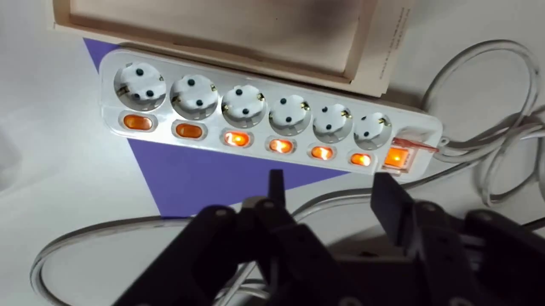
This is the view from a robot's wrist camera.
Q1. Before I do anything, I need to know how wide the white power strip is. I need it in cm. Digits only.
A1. 7.3

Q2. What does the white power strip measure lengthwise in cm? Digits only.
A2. 30.6

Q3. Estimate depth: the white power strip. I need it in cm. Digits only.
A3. 29.1

